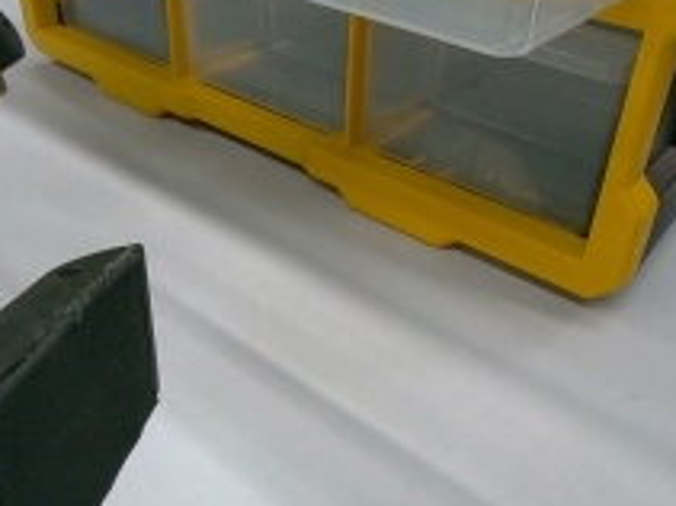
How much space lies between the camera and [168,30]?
1.206 ft

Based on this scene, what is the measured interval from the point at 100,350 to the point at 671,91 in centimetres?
20.9

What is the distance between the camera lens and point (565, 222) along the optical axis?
26.2 centimetres

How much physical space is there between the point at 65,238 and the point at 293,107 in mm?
120

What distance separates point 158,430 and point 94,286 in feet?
0.454

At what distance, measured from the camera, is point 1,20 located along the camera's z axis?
9.48 inches

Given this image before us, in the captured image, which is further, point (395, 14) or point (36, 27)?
point (36, 27)

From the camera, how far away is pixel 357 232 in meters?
0.304

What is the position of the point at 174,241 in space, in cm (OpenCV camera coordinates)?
(-6.7, -0.5, 29.5)

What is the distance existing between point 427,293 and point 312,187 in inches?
3.64

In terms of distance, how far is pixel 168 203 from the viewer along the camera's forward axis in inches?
12.61

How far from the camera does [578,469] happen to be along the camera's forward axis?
20.2cm

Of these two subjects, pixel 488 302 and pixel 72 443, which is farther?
pixel 488 302

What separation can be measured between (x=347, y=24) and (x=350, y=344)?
138 mm

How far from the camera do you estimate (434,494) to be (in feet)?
0.640

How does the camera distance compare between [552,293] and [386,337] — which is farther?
[552,293]

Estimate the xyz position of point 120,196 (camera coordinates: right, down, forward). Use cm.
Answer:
(-9.8, -2.6, 32.3)

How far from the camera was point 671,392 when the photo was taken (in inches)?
9.00

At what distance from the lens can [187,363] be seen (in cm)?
23.7

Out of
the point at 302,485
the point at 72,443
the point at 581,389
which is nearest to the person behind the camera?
the point at 72,443

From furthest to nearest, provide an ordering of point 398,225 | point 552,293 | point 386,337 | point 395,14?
point 398,225 > point 552,293 > point 386,337 > point 395,14

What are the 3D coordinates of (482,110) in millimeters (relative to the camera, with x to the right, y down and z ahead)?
(57, -56, 269)

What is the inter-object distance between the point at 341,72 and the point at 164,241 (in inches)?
4.20
